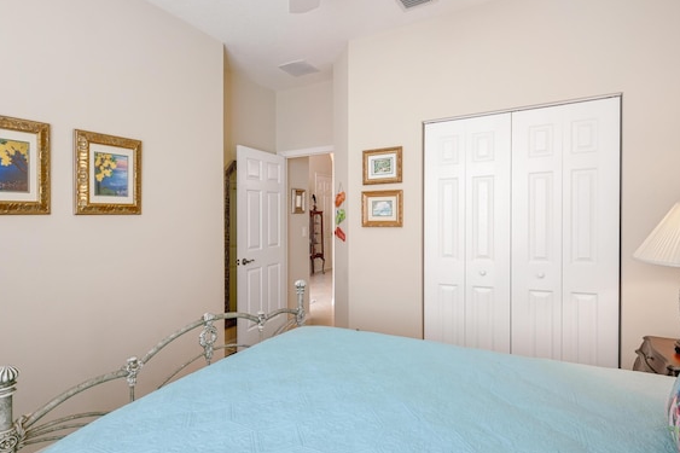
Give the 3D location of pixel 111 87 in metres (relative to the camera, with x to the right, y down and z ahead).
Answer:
(-1.45, -0.88, 2.21)

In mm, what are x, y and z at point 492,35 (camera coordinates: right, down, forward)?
(1067, -1341, 2462)

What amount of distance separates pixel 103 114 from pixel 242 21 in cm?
121

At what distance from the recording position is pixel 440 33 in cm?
263

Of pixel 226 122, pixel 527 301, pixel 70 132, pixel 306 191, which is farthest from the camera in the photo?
pixel 306 191

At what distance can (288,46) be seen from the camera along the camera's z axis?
9.91ft

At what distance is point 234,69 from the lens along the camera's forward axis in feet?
11.4

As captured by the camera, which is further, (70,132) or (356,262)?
(356,262)

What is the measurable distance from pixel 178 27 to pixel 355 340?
2.56 m

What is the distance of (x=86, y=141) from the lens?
2.08 m

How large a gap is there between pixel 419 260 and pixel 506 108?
1.24 m

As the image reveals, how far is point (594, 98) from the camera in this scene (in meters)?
2.20

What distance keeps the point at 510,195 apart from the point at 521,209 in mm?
120

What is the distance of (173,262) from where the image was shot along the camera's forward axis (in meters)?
2.64

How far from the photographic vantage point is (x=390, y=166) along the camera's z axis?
2.84 m

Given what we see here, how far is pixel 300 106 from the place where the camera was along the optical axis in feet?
13.2

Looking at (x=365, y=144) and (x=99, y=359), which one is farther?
(x=365, y=144)

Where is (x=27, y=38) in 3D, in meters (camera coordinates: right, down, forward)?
(-1.65, -0.99, 1.82)

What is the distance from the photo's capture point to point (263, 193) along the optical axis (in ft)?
12.3

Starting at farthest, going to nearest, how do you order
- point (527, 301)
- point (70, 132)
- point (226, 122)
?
1. point (226, 122)
2. point (527, 301)
3. point (70, 132)

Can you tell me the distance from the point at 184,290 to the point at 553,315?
2.62m

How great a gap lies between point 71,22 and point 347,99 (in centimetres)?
190

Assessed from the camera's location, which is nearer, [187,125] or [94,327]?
[94,327]
